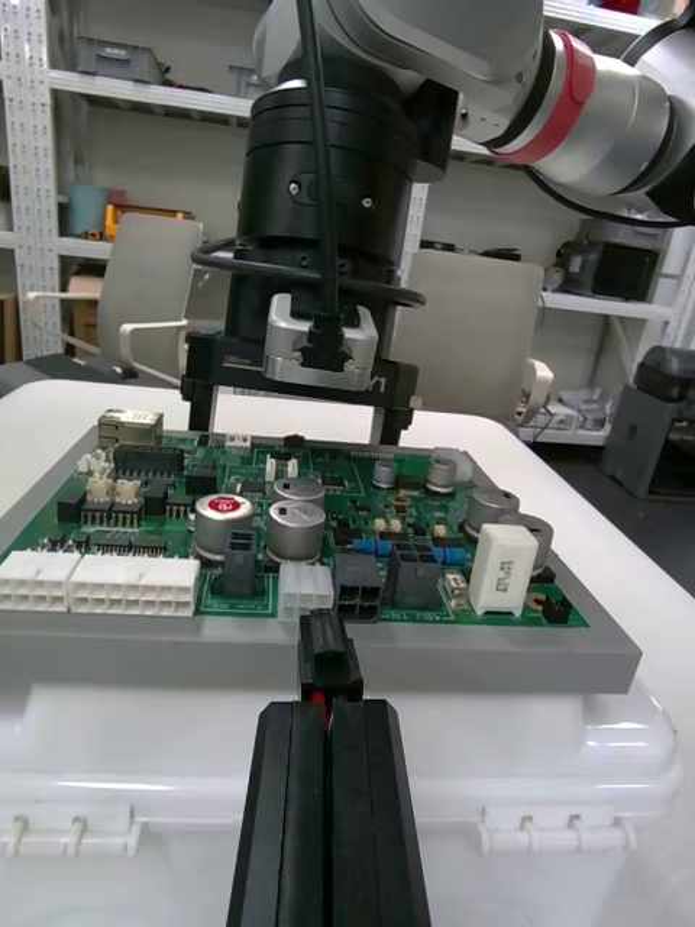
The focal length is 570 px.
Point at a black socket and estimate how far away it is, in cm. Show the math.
Position in the image: (361, 581)
Endpoints: (358, 554), (358, 620)
Size in pixels = 620 - 554 = 66 px
Actual size: about 2.0 cm
Depth = focal length * actual size / size in pixels = 570 * 2.0 / 66 = 17.3 cm
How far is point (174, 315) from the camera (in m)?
1.71
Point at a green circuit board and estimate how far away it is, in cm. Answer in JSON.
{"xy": [144, 507], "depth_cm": 20.7}
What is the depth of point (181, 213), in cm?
231.6
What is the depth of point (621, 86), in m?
0.32
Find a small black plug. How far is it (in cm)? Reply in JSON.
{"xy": [329, 669], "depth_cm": 11.7}
